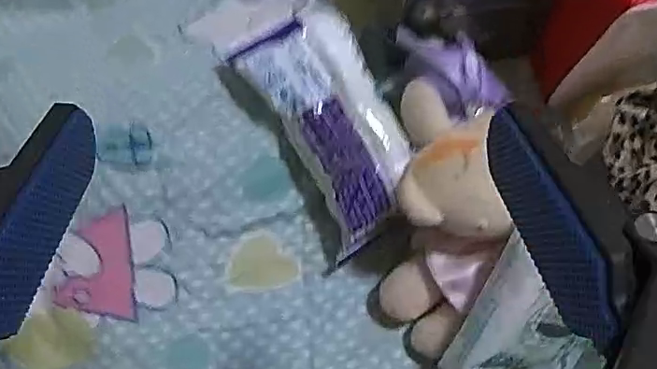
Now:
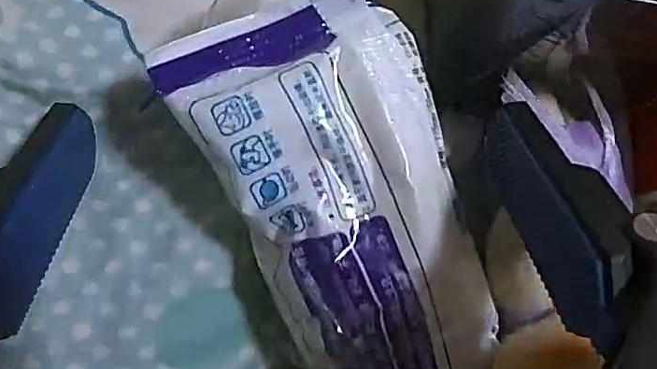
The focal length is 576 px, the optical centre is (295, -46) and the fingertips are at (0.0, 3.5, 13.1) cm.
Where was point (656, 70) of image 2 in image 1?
[511, 16]
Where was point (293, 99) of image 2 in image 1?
[289, 53]
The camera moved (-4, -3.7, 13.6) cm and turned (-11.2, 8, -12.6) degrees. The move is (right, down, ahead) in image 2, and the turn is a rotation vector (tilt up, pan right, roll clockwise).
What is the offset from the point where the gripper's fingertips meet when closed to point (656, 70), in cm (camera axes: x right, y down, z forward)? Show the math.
In image 1: (511, 16)
Lens distortion: too large to triangulate
Depth by eye ≈ 13.7 cm
Right of the camera ≈ 10.2 cm
Down from the camera ≈ 3.3 cm
Offset = (right, down, depth) − fingertips = (10.2, 3.3, 13.7) − (0.0, 3.5, 13.1) = (10.2, -0.2, 0.6) cm
Between the fingers? no
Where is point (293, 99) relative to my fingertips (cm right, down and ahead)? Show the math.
In image 1: (289, 53)
Lens distortion: small
Corrected for the turn = (289, 53) rotated by (11.2, -8, 12.6) degrees = (200, -72)
Disparity in y = -72 − 99 = -171 px
Pixels from centre = -72 − (-46) = -26 px
Depth = (focal length × move down − pixels from centre × move ahead) ÷ disparity = (576 × (-3.7) − (-26) × 13.6) ÷ (-171) = (-2131.2 − (-353.6)) ÷ (-171) = -1777.6 ÷ (-171) = 10.4 cm
Right of the camera = (x − centre x) × depth ÷ focal length = (293 − 295) × 10.4 ÷ 576 = 0.0 cm
Down from the camera = (y − centre y) × depth ÷ focal length = (99 − (-46)) × 10.4 ÷ 576 = 2.6 cm
Offset = (right, down, depth) − fingertips = (0.0, 2.6, 10.4) − (0.0, 3.5, 13.1) = (0.0, -0.9, -2.7) cm
Between the fingers? maybe
